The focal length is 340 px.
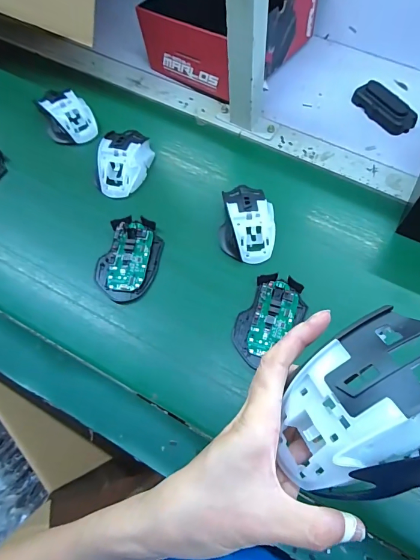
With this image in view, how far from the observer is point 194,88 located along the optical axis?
598 millimetres

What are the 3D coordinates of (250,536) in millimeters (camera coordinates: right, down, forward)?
(20, 125, 154)

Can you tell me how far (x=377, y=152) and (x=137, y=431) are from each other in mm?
511

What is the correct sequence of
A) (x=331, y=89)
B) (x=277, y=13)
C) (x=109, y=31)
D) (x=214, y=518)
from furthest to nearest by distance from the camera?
(x=109, y=31) > (x=331, y=89) > (x=277, y=13) > (x=214, y=518)

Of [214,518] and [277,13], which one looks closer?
[214,518]

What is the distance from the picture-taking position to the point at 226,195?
47.3 cm

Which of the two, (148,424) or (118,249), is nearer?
(148,424)

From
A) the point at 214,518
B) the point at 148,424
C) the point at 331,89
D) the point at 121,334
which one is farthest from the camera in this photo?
the point at 331,89

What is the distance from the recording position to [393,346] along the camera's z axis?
0.166 metres

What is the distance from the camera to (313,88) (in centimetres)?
59.5

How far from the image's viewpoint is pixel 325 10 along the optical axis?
622 mm

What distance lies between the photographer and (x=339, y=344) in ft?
0.588

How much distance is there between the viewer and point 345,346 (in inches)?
7.01

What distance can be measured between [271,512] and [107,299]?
0.328 metres

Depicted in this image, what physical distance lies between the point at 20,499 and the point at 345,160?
0.750 metres

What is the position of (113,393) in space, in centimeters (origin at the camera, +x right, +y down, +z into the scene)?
(-10.4, 12.8, 38.1)

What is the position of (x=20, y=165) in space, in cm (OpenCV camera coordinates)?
(-26.9, -16.0, 54.3)

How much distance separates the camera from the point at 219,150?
54.2 centimetres

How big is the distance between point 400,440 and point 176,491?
0.384 ft

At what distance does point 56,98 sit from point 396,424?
1.986ft

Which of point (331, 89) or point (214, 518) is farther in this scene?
point (331, 89)

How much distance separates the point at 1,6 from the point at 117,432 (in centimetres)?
57.9

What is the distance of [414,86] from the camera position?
0.581 meters
